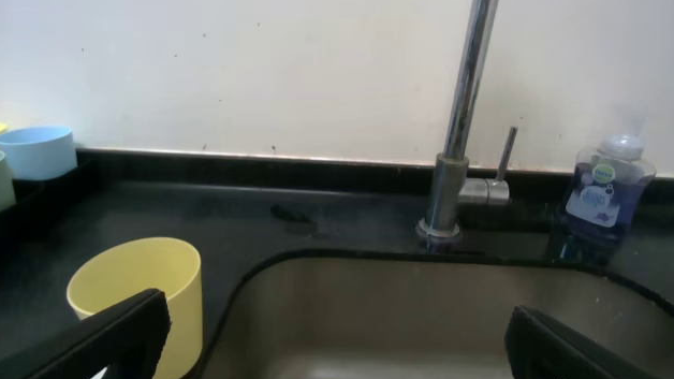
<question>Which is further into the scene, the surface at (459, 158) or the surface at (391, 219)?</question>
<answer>surface at (391, 219)</answer>
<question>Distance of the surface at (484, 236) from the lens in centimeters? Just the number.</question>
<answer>43.6</answer>
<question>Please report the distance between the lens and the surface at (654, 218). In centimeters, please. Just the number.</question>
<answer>49.6</answer>
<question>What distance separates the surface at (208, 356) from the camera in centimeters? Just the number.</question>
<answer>26.3</answer>
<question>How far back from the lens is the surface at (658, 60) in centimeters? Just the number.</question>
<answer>45.5</answer>
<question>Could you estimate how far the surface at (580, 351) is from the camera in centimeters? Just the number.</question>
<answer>7.0</answer>
